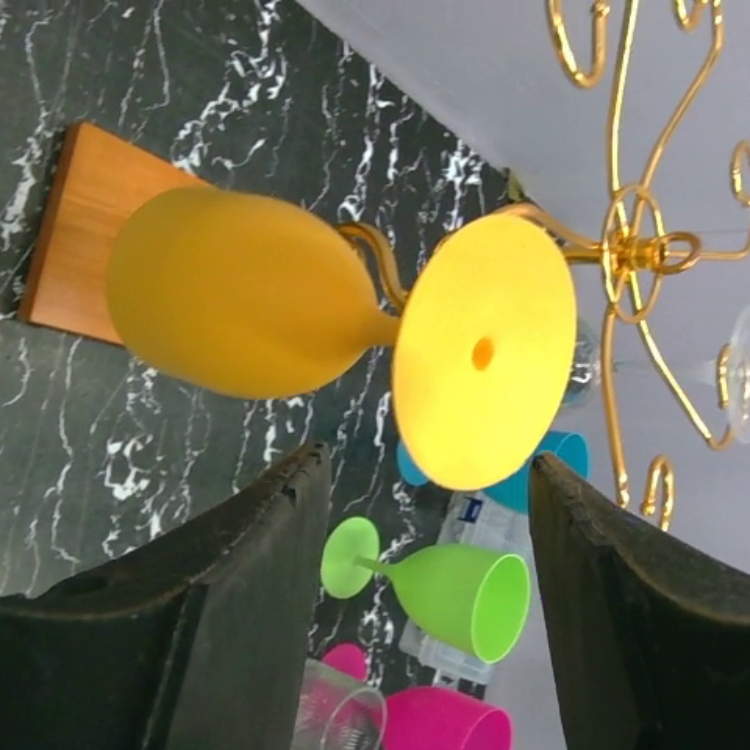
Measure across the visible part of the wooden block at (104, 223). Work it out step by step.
Physical span ≈ 12.2 cm
Endpoints: (52, 327), (141, 150)
Span in the image = √((141 − 52)² + (327 − 150)²) = 198 px
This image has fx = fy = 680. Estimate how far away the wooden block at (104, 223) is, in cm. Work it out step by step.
Depth = focal length × physical span ÷ span in the image = 680 × 12.2 ÷ 198 = 41.9 cm
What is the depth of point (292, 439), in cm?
55.9
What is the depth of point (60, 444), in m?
0.412
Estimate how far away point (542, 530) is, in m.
0.124
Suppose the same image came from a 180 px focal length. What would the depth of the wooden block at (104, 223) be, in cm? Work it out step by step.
Depth = focal length × physical span ÷ span in the image = 180 × 12.2 ÷ 198 = 11.1 cm
